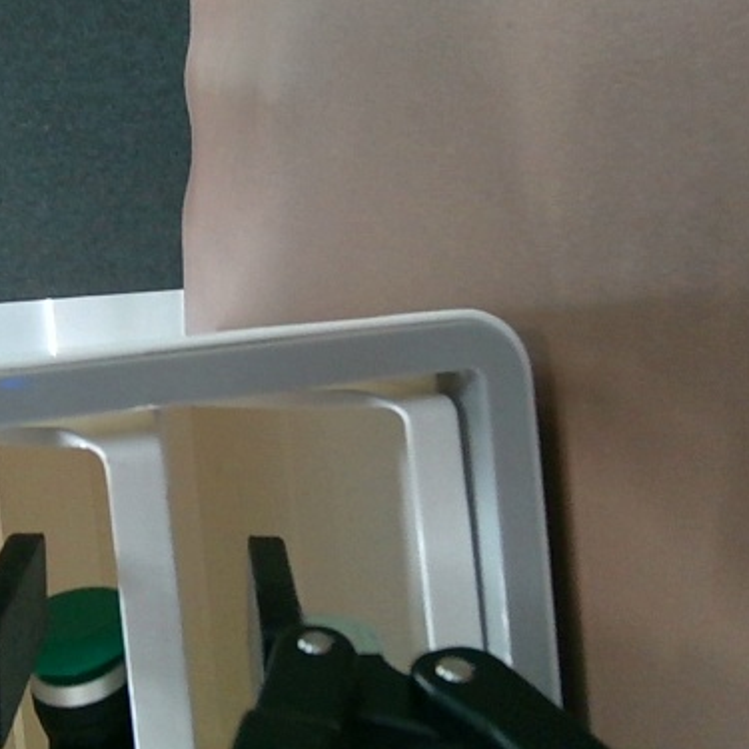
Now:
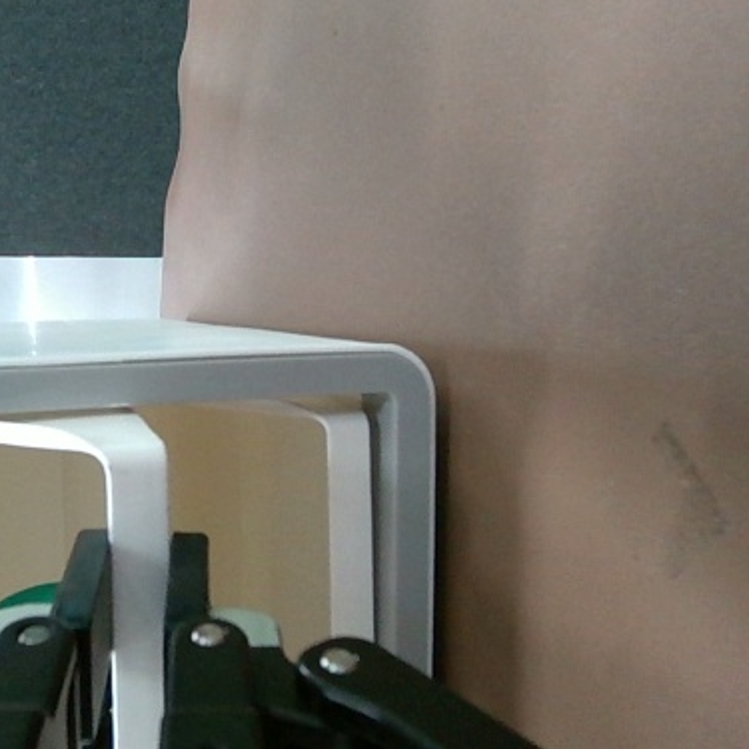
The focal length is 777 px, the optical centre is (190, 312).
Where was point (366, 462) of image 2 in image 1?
[456, 457]
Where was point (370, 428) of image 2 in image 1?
[457, 413]
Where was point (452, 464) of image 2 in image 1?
[563, 452]
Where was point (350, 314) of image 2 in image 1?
[407, 294]
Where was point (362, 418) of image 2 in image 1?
[446, 402]
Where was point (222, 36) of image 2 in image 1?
[228, 26]
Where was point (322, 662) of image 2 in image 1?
on the gripper
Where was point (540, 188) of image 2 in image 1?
[658, 85]
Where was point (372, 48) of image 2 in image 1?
out of view
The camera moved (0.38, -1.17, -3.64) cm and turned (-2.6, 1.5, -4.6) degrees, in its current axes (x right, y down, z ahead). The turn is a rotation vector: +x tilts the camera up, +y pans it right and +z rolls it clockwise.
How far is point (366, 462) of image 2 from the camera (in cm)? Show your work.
Match in image 1: (456, 457)
Lens distortion: small
With the camera's turn undone = (456, 457) rotated by (2.6, -1.5, 4.6) degrees = (421, 439)
Parallax in x = 421 - 366 = 55 px
Pixels from centre = 421 - 190 = 231 px
Depth = (focal length * move right - pixels from centre * move ahead) / parallax = (777 * 0.38 - 231 * (-3.64)) / 55 = (295.26 - (-840.84)) / 55 = 1136.1 / 55 = 20.7 cm
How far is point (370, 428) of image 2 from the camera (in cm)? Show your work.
Match in image 1: (457, 413)
Lens distortion: small
With the camera's turn undone = (457, 413) rotated by (2.6, -1.5, 4.6) degrees = (426, 397)
Parallax in x = 426 - 370 = 56 px
Pixels from centre = 426 - 190 = 236 px
Depth = (focal length * move right - pixels from centre * move ahead) / parallax = (777 * 0.38 - 236 * (-3.64)) / 56 = (295.26 - (-859.04)) / 56 = 1154.3 / 56 = 20.6 cm
